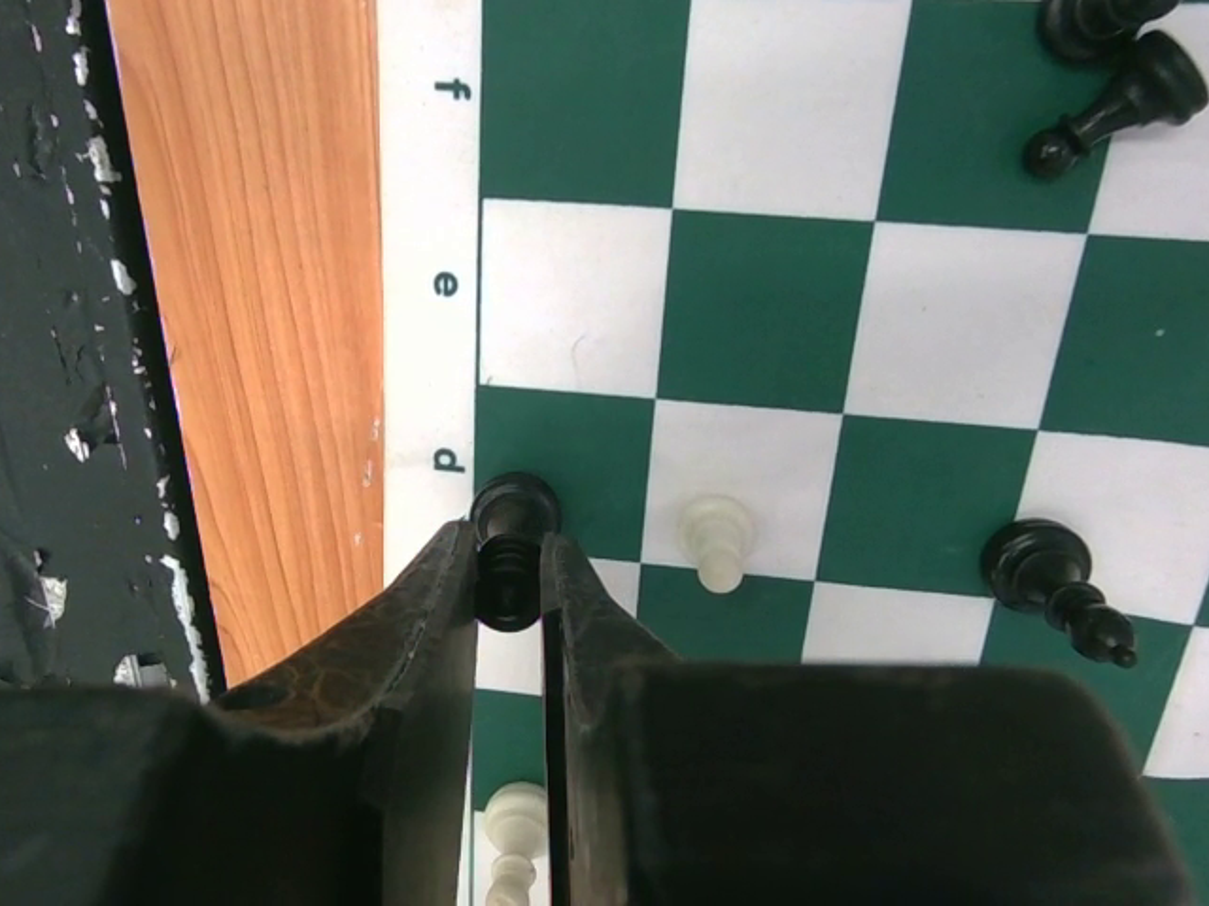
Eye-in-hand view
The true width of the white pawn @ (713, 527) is 0.6 inches.
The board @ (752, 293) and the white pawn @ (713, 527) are 1.9 inches apart.
